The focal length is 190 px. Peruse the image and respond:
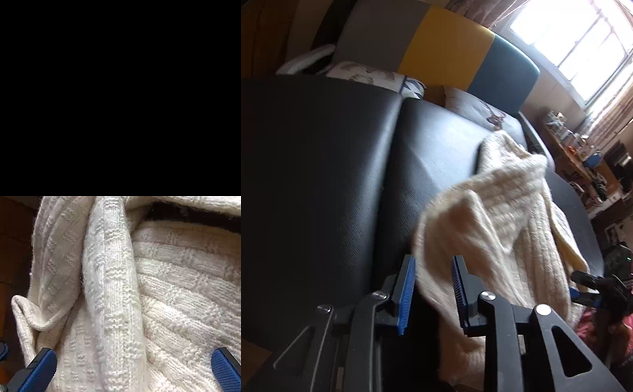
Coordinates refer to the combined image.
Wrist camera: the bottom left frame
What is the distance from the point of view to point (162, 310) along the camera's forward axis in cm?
16.5

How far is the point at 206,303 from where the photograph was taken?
0.442 feet

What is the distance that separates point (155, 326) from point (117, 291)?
47 mm

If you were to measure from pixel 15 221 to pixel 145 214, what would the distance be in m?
1.539

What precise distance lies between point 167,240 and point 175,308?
0.067m

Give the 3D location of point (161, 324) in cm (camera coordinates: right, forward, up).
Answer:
(3.6, 16.1, -2.7)

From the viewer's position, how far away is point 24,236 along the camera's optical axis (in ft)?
4.454

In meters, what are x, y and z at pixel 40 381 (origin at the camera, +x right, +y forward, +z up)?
(-0.046, 0.091, -0.049)

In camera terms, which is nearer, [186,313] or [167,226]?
[186,313]

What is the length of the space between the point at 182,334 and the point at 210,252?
0.233 ft

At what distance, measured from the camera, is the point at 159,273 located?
177 millimetres

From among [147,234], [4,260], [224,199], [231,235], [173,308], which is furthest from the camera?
[4,260]

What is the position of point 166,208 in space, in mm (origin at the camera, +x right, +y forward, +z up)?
(49, 188, 96)

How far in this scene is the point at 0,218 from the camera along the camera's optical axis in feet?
3.993

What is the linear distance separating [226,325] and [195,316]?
2.7 centimetres

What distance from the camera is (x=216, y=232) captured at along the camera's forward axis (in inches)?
5.39

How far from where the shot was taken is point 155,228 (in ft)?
0.618

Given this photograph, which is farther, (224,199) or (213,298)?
(213,298)

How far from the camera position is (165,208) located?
0.616 feet

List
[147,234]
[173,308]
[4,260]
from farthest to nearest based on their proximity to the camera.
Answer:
[4,260] → [147,234] → [173,308]

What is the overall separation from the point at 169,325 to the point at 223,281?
0.192 feet

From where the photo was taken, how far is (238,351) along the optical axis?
0.109 m
